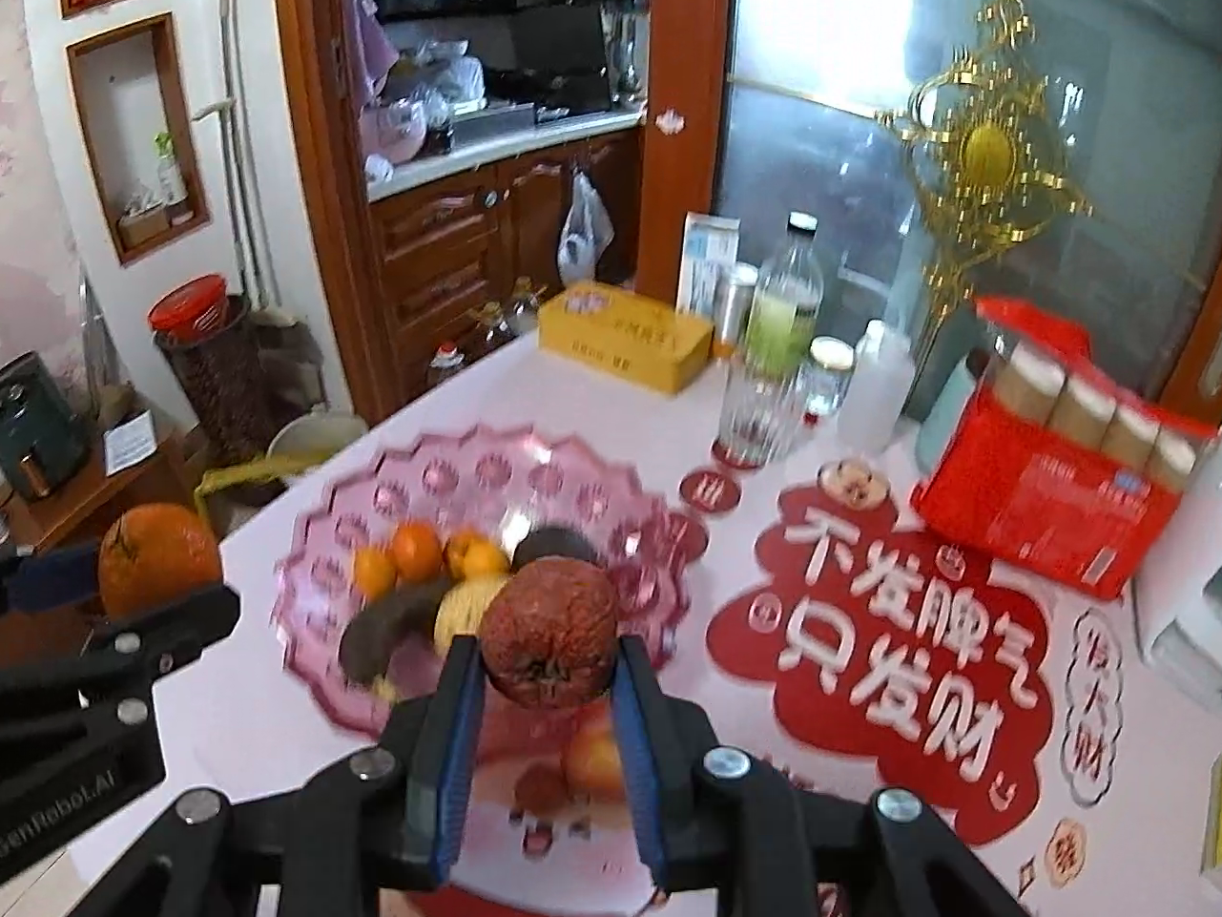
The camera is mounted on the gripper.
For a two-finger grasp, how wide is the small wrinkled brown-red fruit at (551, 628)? 2.7 cm
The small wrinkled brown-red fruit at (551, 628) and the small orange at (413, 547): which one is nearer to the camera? the small wrinkled brown-red fruit
